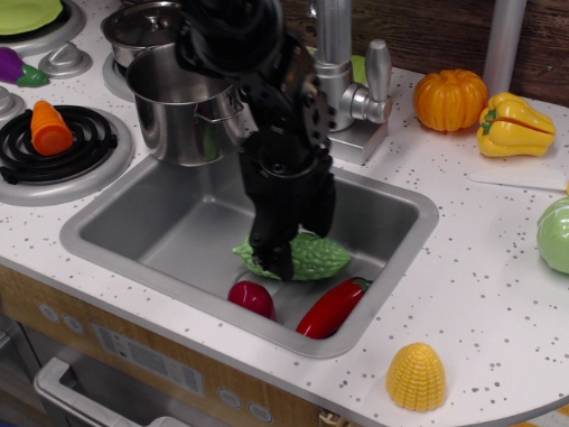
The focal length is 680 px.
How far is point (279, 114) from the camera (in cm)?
44.3
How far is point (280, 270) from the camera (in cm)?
51.6
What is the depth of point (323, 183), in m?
0.530
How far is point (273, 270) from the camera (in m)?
0.542
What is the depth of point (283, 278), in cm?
53.1
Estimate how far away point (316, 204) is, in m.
0.546
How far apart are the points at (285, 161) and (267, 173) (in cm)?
1.5
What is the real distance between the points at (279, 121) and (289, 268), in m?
0.128
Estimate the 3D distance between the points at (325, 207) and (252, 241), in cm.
8.3
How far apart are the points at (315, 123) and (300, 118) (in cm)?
1.4
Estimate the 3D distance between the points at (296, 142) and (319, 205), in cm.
11.1
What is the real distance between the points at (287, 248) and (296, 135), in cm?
9.9
